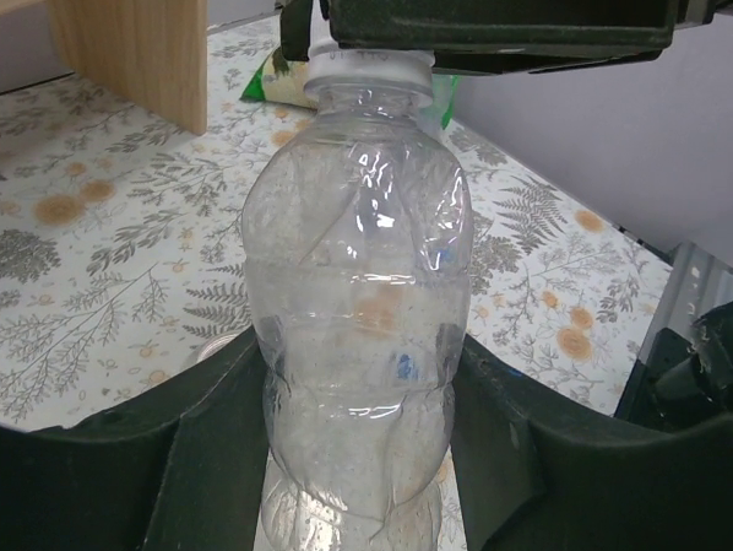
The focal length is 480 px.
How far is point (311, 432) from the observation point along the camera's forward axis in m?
0.107

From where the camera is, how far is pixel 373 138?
4.14 inches

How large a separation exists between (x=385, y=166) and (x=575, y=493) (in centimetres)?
7.1

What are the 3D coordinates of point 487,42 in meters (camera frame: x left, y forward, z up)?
(-0.027, 0.108, 0.053)

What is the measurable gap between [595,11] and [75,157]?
1.718 ft

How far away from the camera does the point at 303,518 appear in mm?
115

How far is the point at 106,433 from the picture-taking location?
0.210 feet

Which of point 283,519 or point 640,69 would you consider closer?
point 283,519

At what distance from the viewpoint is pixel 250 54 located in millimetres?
687

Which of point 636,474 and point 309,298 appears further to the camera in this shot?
point 309,298

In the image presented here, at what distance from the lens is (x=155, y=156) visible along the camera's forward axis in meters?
0.519

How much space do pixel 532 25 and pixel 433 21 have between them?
0.077ft

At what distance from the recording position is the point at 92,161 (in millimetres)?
493

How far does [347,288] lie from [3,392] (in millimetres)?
363

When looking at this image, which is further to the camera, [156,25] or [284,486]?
[156,25]

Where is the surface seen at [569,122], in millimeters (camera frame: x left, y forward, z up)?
(-285, 671, 215)

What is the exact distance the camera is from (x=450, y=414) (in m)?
0.117

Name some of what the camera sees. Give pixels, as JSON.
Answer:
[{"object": "white neck ring", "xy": [362, 61]}]
